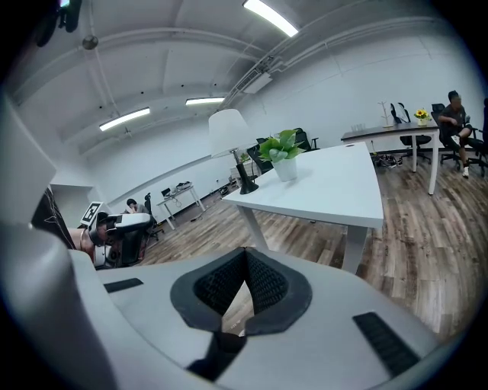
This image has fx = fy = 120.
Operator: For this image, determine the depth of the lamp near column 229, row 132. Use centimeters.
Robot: 41.4 cm, roughly.
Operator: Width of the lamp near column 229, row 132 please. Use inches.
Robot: Around 6.8 in, I'd say.
